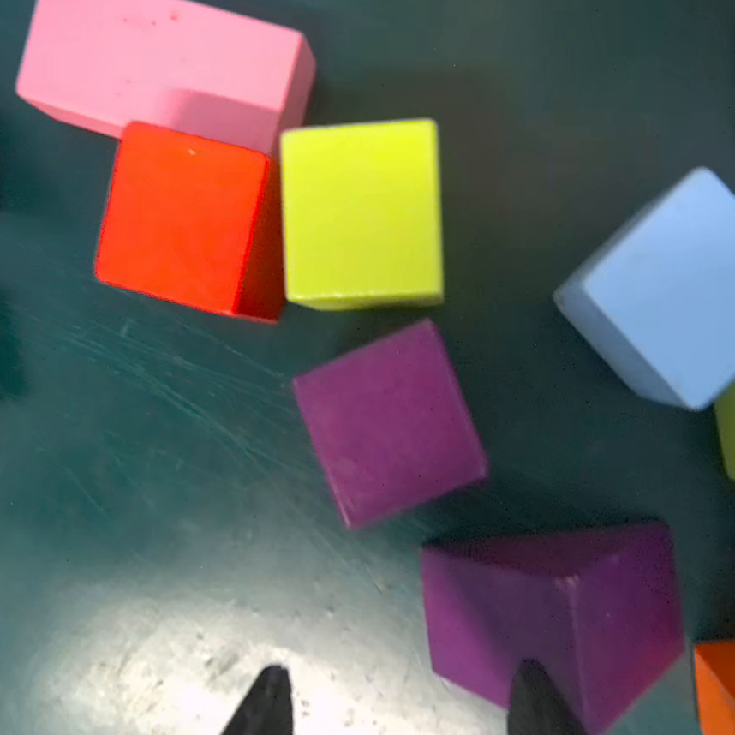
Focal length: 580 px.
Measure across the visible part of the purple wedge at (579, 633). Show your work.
Physical size ≈ 5.7 cm
Edges: (428, 649), (682, 623)
Size in the image = √((682 − 428)² + (649 − 623)²) = 255 px
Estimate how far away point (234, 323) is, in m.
0.140
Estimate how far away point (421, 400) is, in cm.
10.8
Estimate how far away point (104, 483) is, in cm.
14.3
